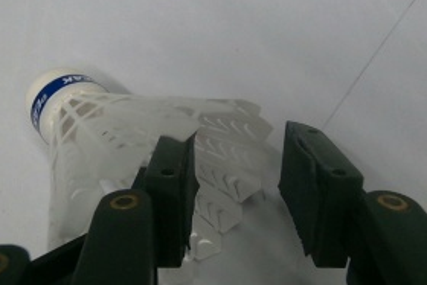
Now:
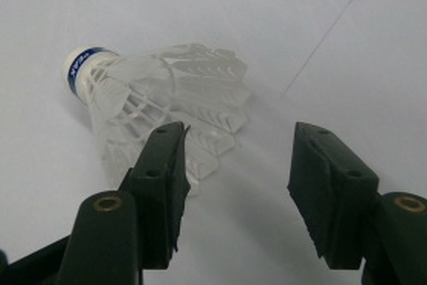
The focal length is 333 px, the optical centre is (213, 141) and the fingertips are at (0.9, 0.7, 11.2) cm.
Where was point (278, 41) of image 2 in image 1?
[315, 57]
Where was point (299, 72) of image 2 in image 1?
[342, 101]
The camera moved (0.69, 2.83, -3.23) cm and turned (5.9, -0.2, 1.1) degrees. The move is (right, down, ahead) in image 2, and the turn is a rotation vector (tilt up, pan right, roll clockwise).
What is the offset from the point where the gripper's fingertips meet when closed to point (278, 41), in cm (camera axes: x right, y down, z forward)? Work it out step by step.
Same point in image 1: (315, 57)
Lens distortion: small
Without the rotation = (315, 57) rotated by (-5.9, 0.2, -1.1) degrees = (313, 91)
Parallax in y = 91 − 41 = 50 px
Pixels from centre = 91 − 141 = -50 px
Depth = (focal length × move down − pixels from centre × move ahead) ÷ parallax = (333 × 2.83 − (-50) × (-3.23)) ÷ 50 = (942.39 − 161.5) ÷ 50 = 780.89 ÷ 50 = 15.6 cm
Right of the camera = (x − centre x) × depth ÷ focal length = (278 − 213) × 15.6 ÷ 333 = 3.0 cm
Down from the camera = (y − centre y) × depth ÷ focal length = (41 − 141) × 15.6 ÷ 333 = -4.7 cm
Offset = (right, down, depth) − fingertips = (3.0, -4.7, 15.6) − (0.9, 0.7, 11.2) = (2.1, -5.4, 4.4) cm
Would the fingertips close on that exact spot? no
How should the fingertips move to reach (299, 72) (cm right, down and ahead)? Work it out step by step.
Same point in image 1: (342, 101)
Lens distortion: small
Without the rotation = (342, 101) rotated by (-5.9, 0.2, -1.1) degrees = (342, 133)
Parallax in y = 133 − 72 = 61 px
Pixels from centre = 133 − 141 = -8 px
Depth = (focal length × move down − pixels from centre × move ahead) ÷ parallax = (333 × 2.83 − (-8) × (-3.23)) ÷ 61 = (942.39 − 25.84) ÷ 61 = 916.55 ÷ 61 = 15.0 cm
Right of the camera = (x − centre x) × depth ÷ focal length = (299 − 213) × 15.0 ÷ 333 = 3.9 cm
Down from the camera = (y − centre y) × depth ÷ focal length = (72 − 141) × 15.0 ÷ 333 = -3.1 cm
Offset = (right, down, depth) − fingertips = (3.9, -3.1, 15.0) − (0.9, 0.7, 11.2) = (3.0, -3.8, 3.8) cm
Would the fingertips close on that exact spot? no
